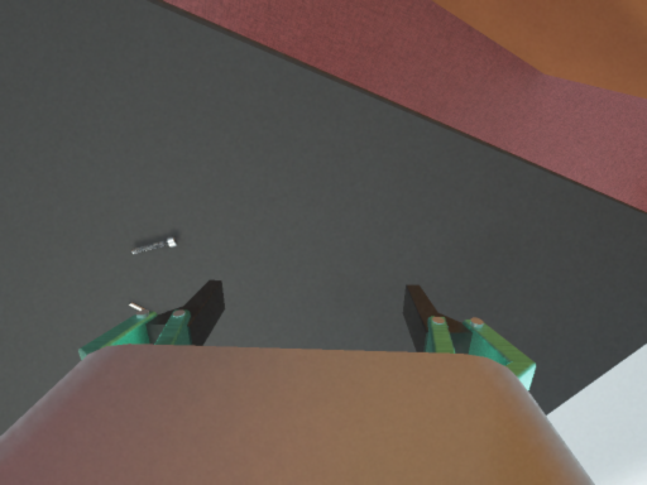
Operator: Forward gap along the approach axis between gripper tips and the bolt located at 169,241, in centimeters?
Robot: 11 cm
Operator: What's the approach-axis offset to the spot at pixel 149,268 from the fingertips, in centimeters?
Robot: 12 cm
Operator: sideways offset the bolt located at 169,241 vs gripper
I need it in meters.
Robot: 0.13 m to the left
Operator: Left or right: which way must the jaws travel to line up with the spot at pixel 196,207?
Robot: left
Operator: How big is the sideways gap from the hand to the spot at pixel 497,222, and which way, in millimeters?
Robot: 209 mm to the right
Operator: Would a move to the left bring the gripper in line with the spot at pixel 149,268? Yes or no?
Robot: yes
